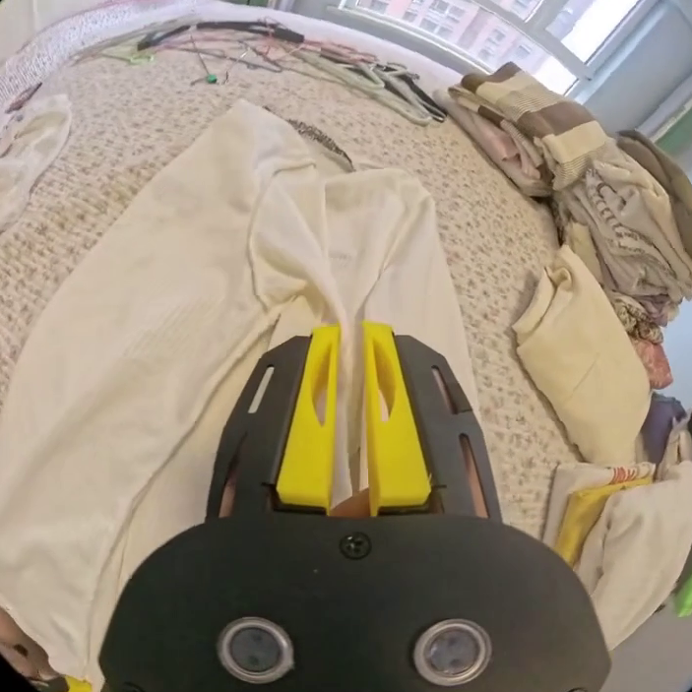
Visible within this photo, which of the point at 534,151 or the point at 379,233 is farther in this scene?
the point at 534,151

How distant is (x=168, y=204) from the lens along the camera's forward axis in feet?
0.810

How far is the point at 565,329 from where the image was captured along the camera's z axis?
0.279m

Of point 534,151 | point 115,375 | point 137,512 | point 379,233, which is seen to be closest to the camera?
point 137,512

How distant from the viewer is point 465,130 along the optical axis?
530 millimetres

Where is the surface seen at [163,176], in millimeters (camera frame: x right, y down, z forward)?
(-222, -200, 251)

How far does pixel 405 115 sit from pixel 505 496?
0.700 meters

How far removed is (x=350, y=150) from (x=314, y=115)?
0.115 m

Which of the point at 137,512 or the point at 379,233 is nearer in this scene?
the point at 137,512

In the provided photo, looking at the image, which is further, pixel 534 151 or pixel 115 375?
pixel 534 151

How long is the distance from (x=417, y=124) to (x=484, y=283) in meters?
0.416

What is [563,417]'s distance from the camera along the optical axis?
0.283 m

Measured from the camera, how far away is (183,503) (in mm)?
173

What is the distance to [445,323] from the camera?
0.293m

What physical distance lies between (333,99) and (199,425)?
612mm

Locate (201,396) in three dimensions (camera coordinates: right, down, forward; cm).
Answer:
(-11.8, 4.1, 20.5)

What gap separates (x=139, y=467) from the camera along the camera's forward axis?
0.171m

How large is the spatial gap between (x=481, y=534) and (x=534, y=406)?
327 millimetres

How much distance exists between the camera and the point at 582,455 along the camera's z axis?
0.920ft

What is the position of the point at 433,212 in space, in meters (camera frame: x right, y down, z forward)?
(0.109, -0.166, 0.308)

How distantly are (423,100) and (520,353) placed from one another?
0.659m

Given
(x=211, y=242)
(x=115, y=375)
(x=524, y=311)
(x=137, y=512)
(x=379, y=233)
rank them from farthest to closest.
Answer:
1. (x=524, y=311)
2. (x=379, y=233)
3. (x=211, y=242)
4. (x=115, y=375)
5. (x=137, y=512)

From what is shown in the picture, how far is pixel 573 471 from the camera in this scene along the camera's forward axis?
0.239 meters
